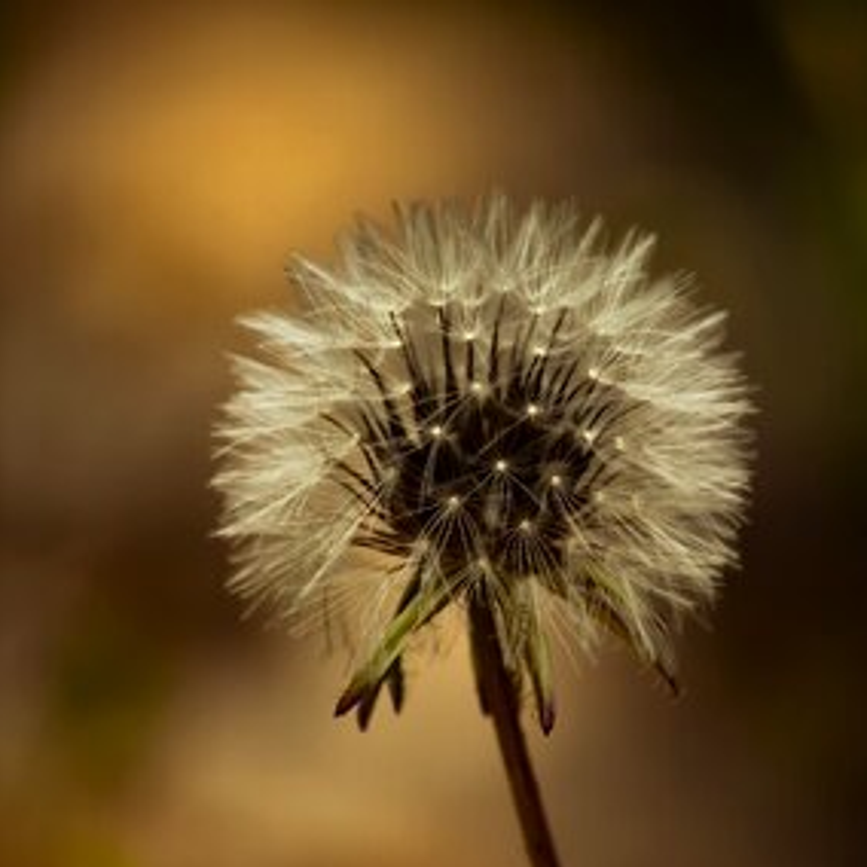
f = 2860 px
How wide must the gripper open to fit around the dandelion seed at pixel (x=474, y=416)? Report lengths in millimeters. 40 mm
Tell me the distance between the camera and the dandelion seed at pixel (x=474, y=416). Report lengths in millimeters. 216 mm
